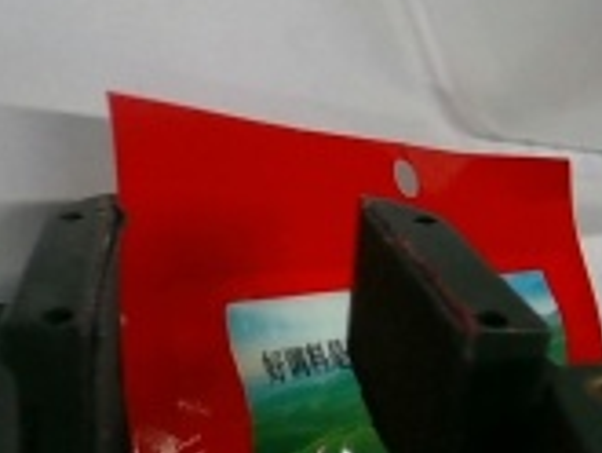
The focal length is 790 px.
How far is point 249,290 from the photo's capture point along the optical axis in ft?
0.512

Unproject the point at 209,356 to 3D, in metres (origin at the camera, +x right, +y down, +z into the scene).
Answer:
(-0.017, 0.023, 0.141)

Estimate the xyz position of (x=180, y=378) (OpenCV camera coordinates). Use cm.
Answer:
(-2.0, 2.5, 13.2)

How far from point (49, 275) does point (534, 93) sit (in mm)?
192

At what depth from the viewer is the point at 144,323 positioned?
0.129m

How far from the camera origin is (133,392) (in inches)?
4.74

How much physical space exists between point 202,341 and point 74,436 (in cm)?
6.7

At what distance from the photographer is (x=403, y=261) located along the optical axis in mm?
94

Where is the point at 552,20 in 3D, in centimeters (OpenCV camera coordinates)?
(6.9, -5.8, 23.7)

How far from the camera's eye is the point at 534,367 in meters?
0.079

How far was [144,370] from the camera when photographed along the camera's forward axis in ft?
0.409

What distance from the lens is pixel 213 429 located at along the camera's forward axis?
0.431 feet

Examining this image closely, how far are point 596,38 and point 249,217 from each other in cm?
12.6

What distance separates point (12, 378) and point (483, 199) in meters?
0.172

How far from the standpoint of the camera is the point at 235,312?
0.151 metres

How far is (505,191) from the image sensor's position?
23.1cm
